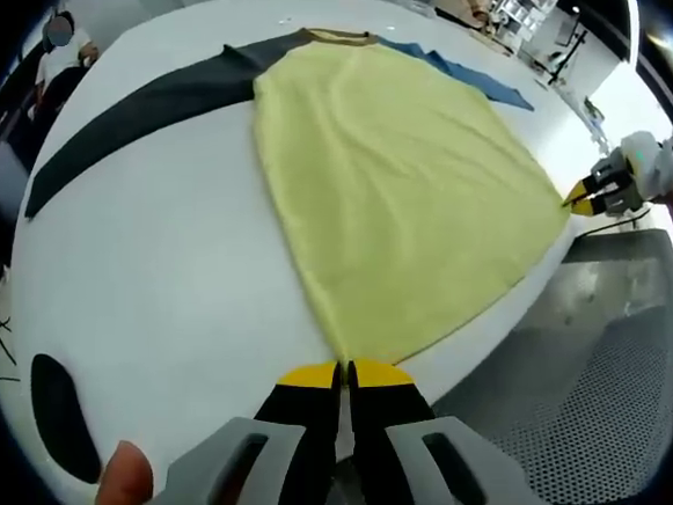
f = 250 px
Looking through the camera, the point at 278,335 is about 12.2 cm away.
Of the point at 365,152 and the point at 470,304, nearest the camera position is the point at 470,304.
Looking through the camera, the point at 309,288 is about 13.4 cm away.
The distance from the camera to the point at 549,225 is 20.6 cm.
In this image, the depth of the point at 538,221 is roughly 20.1 cm.
